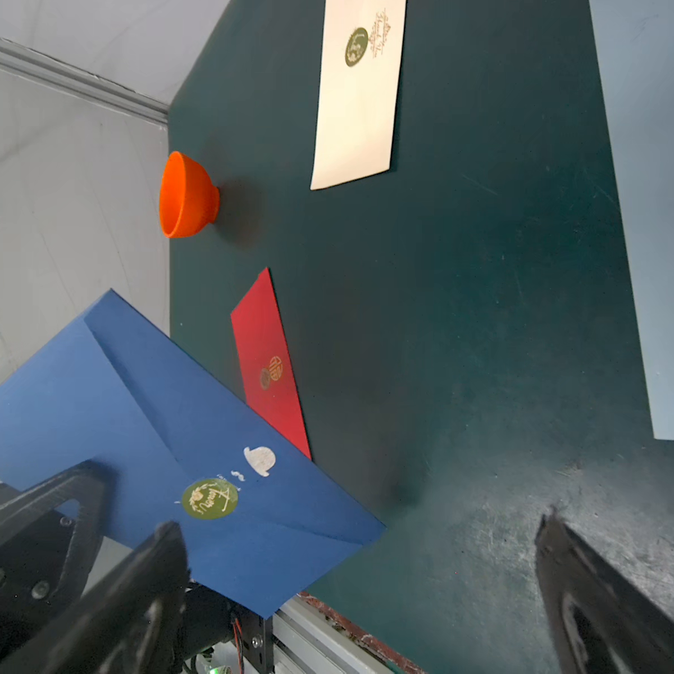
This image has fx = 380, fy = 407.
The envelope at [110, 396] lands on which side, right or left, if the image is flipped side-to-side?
right

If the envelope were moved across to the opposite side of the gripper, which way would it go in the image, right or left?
right

